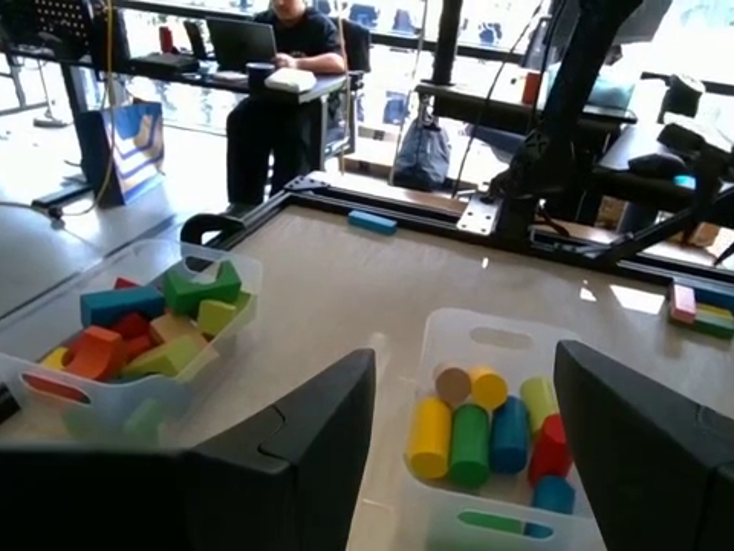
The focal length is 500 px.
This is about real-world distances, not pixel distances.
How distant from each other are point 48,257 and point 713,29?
153.85 inches

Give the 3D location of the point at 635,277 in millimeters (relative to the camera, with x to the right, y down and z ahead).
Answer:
(392, 3, 696)

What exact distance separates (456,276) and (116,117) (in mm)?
2677

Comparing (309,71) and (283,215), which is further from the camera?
(309,71)

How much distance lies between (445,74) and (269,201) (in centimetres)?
57.2

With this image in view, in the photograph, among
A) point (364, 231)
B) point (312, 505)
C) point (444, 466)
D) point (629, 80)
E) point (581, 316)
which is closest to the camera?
point (312, 505)

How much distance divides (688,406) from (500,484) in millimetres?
343

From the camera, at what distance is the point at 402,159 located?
3026 mm

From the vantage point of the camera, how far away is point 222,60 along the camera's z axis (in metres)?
2.281

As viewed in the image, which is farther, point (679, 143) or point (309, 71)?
point (309, 71)

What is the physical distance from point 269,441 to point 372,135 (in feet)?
11.964

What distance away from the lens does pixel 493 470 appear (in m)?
0.381

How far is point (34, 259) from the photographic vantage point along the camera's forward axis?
7.648 ft

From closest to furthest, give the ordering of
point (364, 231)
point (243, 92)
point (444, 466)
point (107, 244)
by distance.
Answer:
point (444, 466), point (364, 231), point (243, 92), point (107, 244)

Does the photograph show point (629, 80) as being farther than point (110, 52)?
No

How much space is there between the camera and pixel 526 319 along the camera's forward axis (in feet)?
1.934

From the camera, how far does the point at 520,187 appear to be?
68.2 centimetres

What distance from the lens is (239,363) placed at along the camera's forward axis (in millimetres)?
487

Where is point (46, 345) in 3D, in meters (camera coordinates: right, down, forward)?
(-0.268, 0.059, 0.431)

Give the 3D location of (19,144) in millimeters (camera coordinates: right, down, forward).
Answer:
(-2361, -889, 3527)

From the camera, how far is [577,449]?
9.0 cm

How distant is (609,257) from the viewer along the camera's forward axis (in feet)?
2.299

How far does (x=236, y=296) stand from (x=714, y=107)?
3.709m
